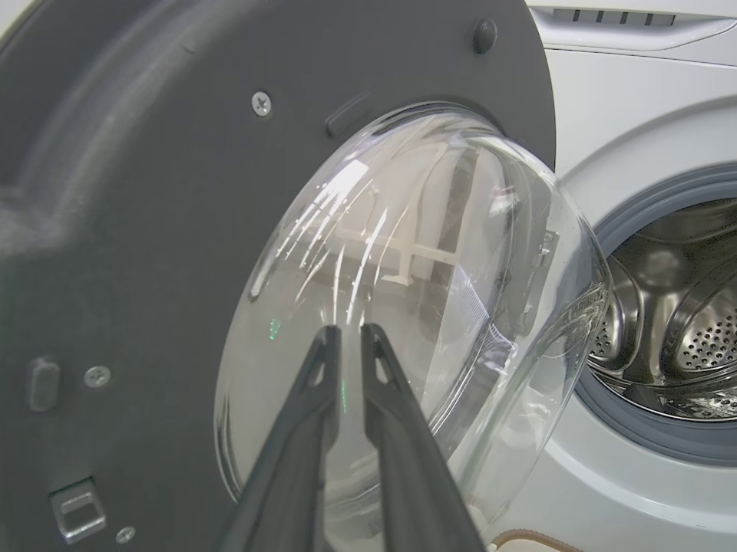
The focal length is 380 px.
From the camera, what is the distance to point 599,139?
36.4 centimetres

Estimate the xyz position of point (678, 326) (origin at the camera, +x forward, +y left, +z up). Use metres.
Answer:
(0.636, -0.523, -0.085)

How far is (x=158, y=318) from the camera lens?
0.09 m

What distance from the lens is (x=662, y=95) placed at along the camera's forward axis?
0.34m

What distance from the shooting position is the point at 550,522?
0.50m

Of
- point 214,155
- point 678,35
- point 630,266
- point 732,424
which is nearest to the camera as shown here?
point 214,155

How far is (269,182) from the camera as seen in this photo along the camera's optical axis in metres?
0.11

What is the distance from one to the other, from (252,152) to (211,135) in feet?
0.04

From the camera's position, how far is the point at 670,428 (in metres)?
0.43

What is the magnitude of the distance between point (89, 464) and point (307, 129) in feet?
0.35

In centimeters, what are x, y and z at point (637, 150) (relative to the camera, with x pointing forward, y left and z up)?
(36.0, -25.9, 12.1)

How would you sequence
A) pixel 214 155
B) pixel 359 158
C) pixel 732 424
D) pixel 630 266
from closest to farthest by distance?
pixel 214 155
pixel 359 158
pixel 732 424
pixel 630 266

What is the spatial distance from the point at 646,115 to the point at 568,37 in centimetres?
11.4

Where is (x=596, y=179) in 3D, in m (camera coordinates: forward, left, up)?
(0.383, -0.232, 0.097)

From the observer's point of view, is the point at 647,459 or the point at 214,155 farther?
the point at 647,459

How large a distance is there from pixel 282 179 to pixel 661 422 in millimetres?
521

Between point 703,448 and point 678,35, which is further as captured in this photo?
point 703,448

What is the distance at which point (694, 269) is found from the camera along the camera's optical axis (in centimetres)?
60.0

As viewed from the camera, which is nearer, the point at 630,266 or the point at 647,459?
the point at 647,459

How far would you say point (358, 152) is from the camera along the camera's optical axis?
129 millimetres

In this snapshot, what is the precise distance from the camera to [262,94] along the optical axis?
0.327 ft

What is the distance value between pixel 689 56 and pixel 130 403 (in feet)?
1.59

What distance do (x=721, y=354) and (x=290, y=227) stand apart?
80.5 centimetres
